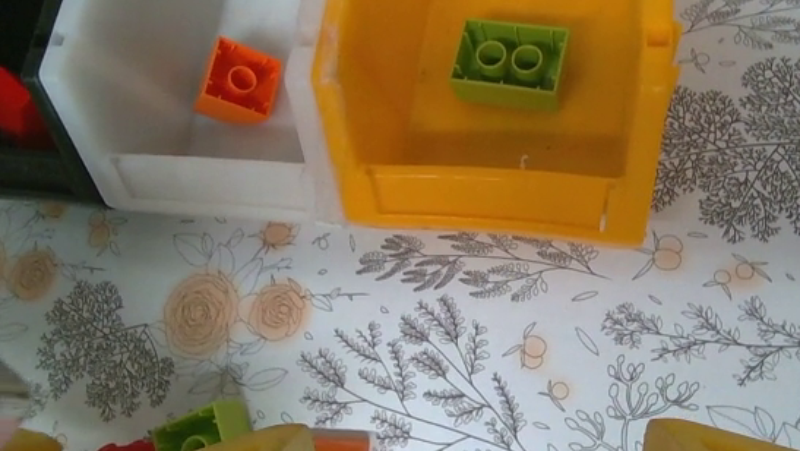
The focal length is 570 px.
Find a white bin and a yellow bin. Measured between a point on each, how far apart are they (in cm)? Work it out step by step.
White bin: at (163, 10), depth ≈ 27.8 cm
Yellow bin: at (483, 196), depth ≈ 21.7 cm
Offset in the image plane ≈ 18.3 cm
Depth offset = 27.8 - 21.7 = 6.1 cm
Distance = √(offset in the image plane² + depth offset²) = √(18.3² + 6.1²) = 19.3 cm
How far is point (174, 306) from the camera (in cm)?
27.8
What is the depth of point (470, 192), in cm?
21.7
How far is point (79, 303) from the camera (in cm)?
29.0
